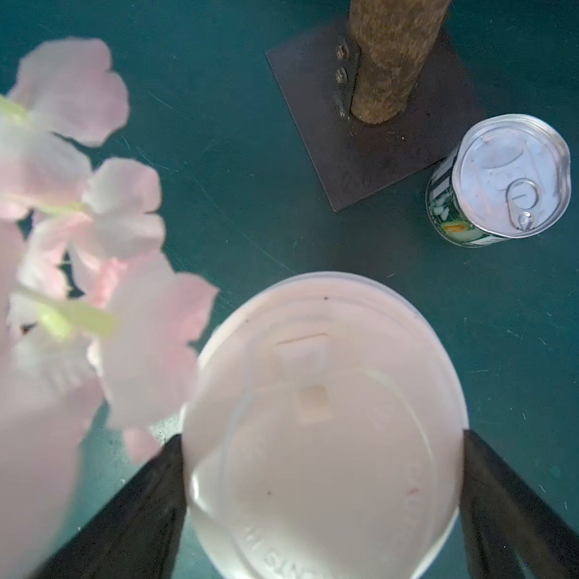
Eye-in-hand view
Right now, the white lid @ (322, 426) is 1.7 centimeters from the gripper tips.
